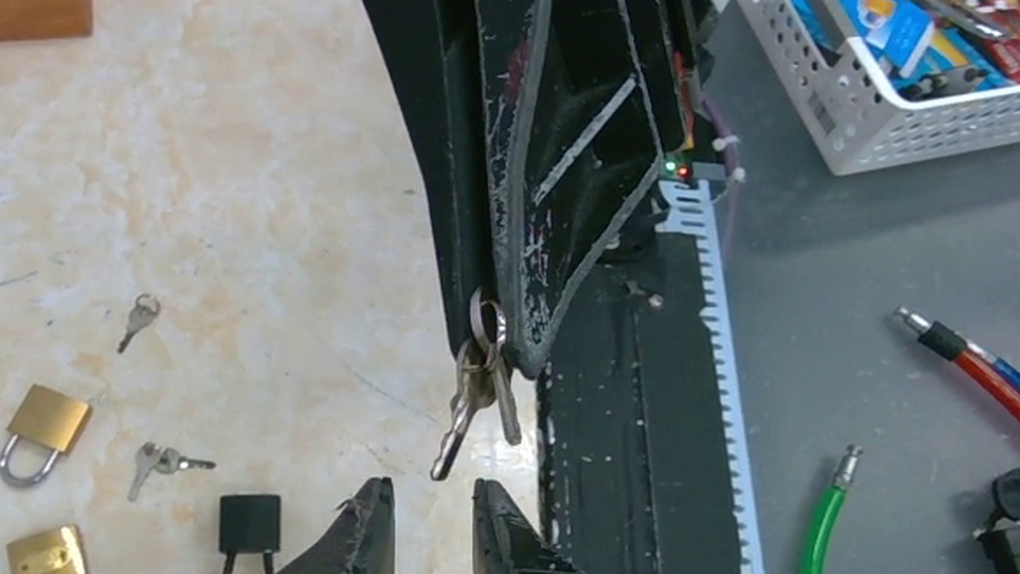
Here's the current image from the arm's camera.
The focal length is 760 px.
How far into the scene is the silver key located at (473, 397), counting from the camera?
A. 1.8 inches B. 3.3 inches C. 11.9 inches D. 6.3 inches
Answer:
D.
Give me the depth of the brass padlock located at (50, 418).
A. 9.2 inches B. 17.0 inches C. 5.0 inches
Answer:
B.
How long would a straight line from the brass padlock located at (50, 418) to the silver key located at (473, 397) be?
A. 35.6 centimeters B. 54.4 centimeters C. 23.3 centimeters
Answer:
A.
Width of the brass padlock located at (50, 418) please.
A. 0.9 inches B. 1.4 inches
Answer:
B.
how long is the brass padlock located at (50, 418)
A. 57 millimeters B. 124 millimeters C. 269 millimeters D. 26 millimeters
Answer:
A.
